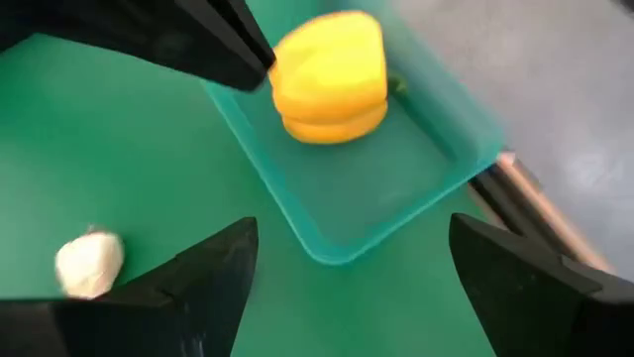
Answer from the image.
The spot at (208, 171) from the yellow pepper @ (332, 80), distance? Report lengths in inches. If something is missing from the image, reply 'unknown'.
roughly 5.4 inches
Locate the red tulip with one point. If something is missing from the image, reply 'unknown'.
unknown
Looking at this photo, what's the depth of the translucent teal basket @ (397, 170)? Report lengths in inches. If something is missing from the image, reply 'unknown'.
roughly 9.9 inches
Which is nearer in depth, the spot at (41, 285) or the spot at (354, 32)?
the spot at (354, 32)
Depth to the spot at (404, 312), please. Report lengths in inches.
roughly 9.0 inches
